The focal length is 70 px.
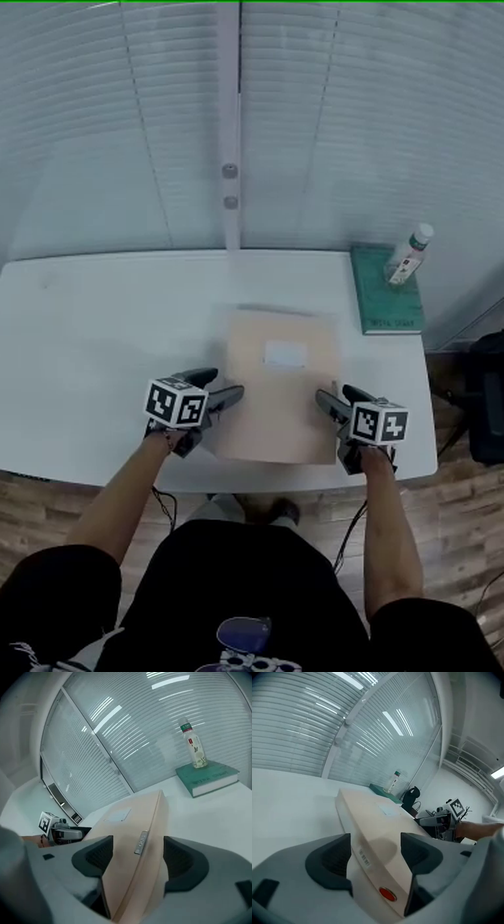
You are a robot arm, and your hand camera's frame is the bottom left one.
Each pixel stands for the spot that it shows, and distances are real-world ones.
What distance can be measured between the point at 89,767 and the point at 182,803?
0.68 m

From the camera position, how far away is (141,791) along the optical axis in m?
0.48

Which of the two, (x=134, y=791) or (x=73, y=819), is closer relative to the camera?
(x=134, y=791)

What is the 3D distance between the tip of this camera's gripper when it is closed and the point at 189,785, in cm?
20.6

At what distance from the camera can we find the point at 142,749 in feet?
1.22

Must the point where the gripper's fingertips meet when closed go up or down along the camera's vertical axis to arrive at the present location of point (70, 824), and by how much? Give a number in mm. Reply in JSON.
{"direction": "down", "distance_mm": 617}

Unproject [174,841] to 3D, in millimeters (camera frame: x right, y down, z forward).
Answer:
(47, 44, 60)

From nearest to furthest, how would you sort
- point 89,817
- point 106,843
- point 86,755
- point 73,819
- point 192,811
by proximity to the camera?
point 106,843 < point 192,811 < point 86,755 < point 89,817 < point 73,819

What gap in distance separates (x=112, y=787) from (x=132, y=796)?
206 millimetres

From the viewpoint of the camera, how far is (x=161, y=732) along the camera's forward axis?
282 millimetres

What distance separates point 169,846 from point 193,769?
1.033ft

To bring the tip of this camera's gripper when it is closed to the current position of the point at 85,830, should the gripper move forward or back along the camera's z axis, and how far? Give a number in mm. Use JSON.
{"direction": "forward", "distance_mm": 162}

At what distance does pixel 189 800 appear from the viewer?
16.8cm

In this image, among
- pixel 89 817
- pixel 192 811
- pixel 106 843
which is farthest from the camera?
pixel 89 817

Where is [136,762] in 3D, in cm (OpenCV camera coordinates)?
(6.1, -21.9, 42.4)

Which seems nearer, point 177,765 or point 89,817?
point 177,765

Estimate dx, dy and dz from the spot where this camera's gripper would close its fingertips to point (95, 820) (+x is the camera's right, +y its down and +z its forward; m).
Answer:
(-0.257, 0.127, 0.468)

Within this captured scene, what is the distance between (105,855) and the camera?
7.5 centimetres

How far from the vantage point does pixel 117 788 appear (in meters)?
0.59

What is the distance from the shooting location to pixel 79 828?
0.882 feet

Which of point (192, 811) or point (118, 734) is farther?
point (118, 734)

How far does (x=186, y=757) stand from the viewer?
0.29 m

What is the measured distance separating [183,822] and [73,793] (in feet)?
3.73

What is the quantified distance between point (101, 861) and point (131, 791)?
0.48m

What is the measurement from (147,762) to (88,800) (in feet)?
2.50

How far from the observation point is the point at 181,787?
0.24 meters

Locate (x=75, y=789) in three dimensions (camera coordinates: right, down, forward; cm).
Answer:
(-62.5, -9.8, 84.2)
